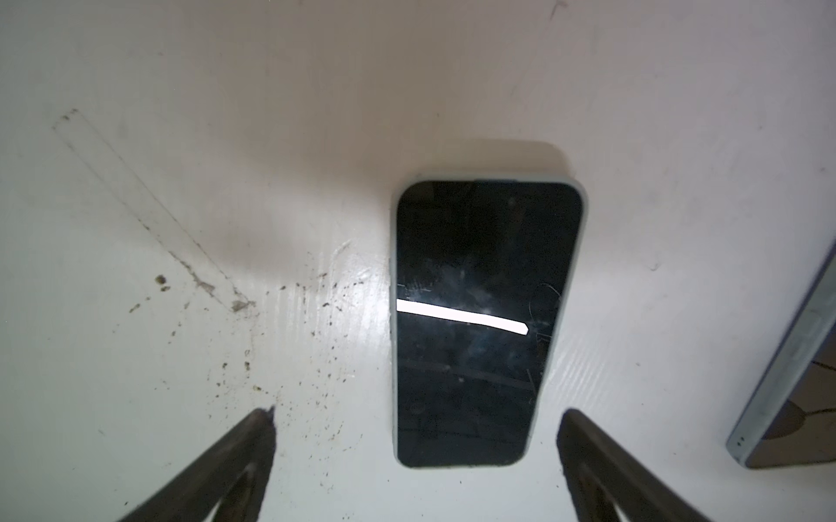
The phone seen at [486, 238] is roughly 0.075 m across.
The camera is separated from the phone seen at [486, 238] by 0.116 m.
